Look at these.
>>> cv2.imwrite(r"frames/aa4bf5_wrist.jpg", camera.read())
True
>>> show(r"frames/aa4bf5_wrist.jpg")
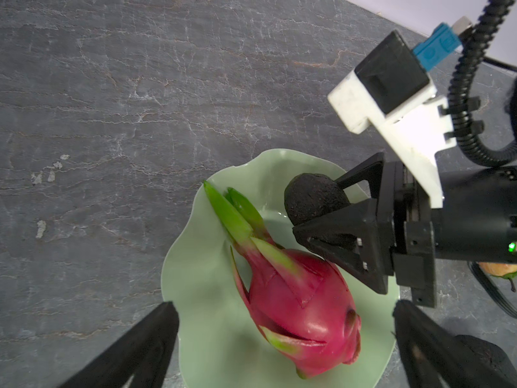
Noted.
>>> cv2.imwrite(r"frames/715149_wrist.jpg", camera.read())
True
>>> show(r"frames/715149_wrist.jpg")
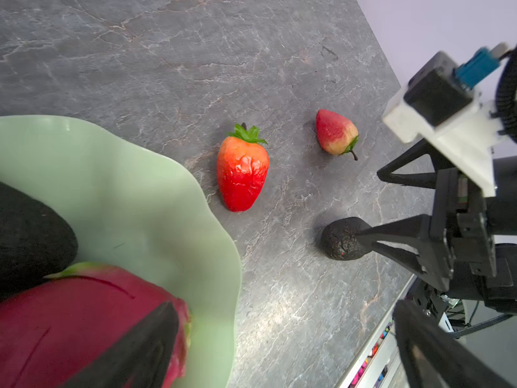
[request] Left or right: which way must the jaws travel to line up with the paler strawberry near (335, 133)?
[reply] Right
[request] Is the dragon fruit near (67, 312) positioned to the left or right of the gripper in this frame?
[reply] Left
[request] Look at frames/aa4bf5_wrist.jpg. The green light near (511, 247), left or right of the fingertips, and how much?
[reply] Right: 12.4 cm
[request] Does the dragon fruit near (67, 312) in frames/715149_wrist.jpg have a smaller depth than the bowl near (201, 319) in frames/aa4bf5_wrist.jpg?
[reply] Yes
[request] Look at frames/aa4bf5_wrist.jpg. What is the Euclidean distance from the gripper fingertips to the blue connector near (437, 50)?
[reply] 13.4 cm
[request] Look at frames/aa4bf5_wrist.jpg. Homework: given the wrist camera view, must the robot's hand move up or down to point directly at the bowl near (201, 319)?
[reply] Down
